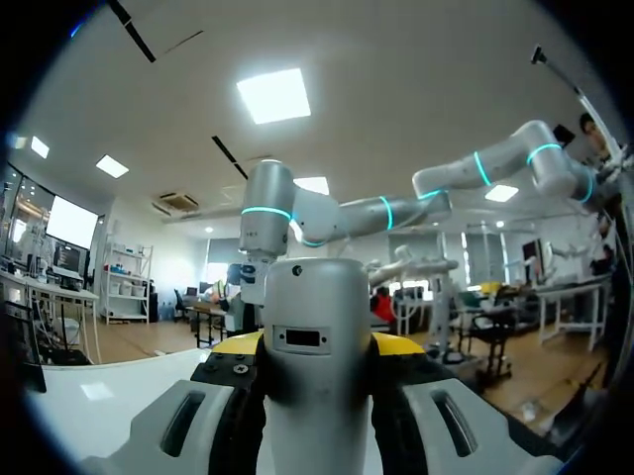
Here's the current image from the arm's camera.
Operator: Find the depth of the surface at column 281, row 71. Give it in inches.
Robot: I'd estimate 50 in.
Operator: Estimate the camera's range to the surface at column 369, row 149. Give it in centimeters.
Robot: 239 cm from the camera.
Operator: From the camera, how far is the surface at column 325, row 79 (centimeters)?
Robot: I'd estimate 143 cm.
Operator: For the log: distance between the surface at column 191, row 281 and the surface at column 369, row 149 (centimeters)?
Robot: Somewhere around 575 cm.
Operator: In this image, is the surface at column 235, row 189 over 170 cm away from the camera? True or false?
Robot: True.
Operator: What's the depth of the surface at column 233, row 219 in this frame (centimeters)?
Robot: The surface at column 233, row 219 sits about 431 cm away.
